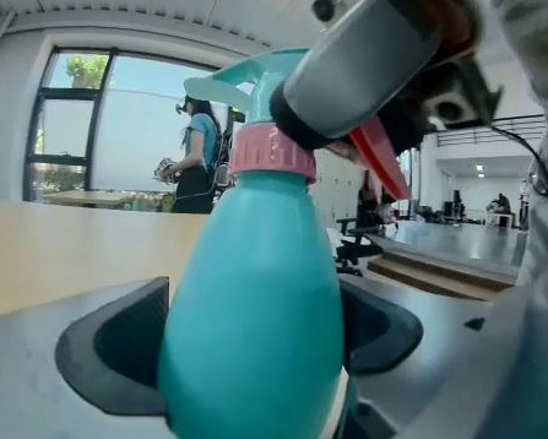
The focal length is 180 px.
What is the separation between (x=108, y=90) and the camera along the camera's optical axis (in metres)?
1.351

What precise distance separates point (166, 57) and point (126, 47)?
542 mm

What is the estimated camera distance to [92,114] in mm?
1302

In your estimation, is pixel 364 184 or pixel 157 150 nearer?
pixel 157 150

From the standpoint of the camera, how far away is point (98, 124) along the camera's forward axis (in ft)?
4.601

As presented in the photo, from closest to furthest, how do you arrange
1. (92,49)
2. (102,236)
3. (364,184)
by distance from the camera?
(102,236)
(92,49)
(364,184)

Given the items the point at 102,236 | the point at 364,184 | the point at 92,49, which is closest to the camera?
the point at 102,236

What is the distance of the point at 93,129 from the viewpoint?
1.362 m

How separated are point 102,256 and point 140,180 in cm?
212.1

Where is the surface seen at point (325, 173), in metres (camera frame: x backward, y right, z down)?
(-2.269, 0.655, -0.562)

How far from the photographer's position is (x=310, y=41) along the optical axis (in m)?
1.751

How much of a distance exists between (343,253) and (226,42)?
2721 millimetres

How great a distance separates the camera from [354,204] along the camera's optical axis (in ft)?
8.825

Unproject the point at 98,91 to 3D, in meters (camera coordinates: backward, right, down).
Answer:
(-1.252, -2.033, -1.450)

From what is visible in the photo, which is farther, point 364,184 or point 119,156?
point 364,184

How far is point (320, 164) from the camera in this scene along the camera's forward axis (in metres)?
2.204

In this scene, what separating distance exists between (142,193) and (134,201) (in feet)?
0.502

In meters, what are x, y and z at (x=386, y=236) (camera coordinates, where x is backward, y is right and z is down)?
(-3.130, 1.983, 0.334)

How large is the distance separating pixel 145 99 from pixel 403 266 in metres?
3.754

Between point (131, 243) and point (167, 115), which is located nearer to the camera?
point (131, 243)

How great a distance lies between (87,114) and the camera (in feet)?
4.250

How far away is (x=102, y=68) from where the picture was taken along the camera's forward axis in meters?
1.208

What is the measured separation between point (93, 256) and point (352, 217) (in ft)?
9.387
